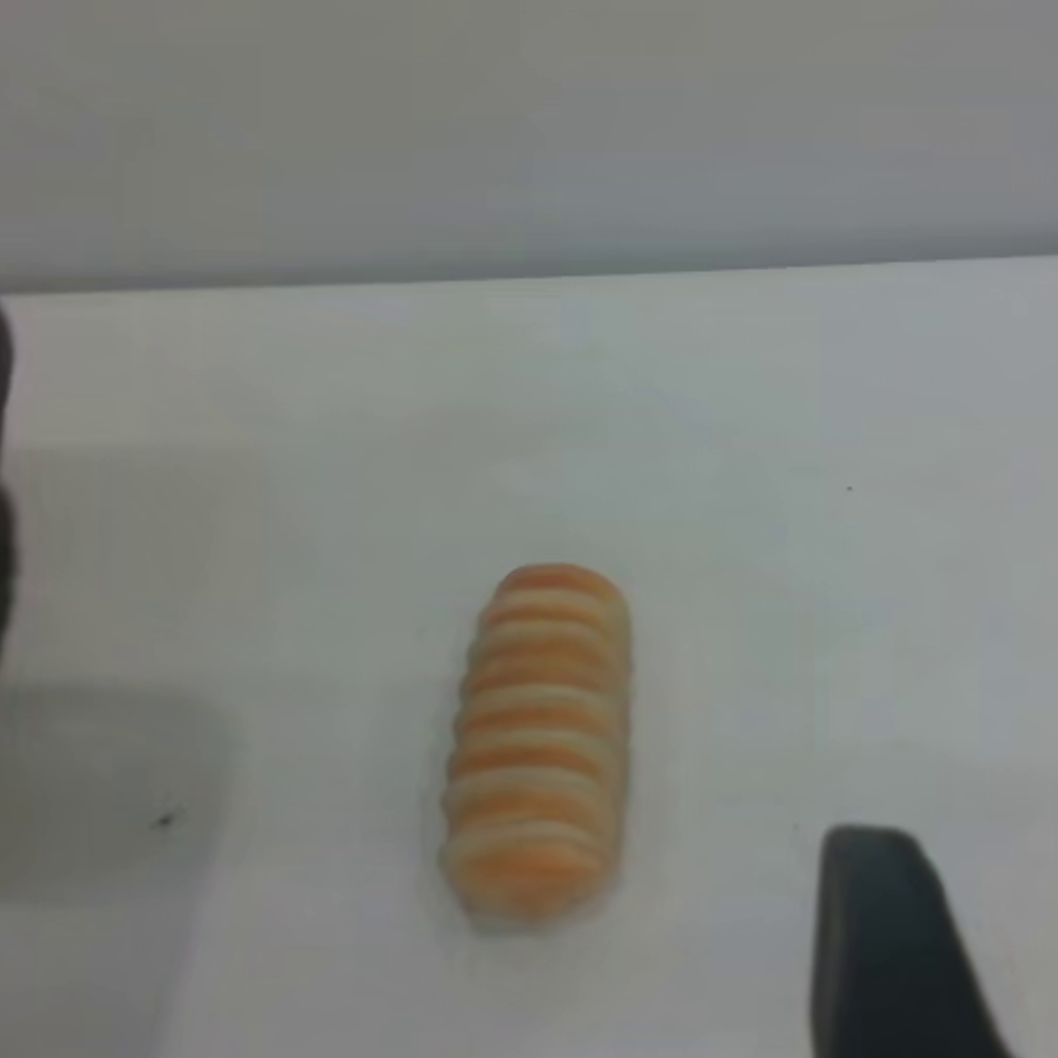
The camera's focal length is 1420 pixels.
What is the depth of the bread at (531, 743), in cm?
51.1
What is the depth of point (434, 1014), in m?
0.47
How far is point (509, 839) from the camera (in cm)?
47.4
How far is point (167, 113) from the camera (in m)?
0.70
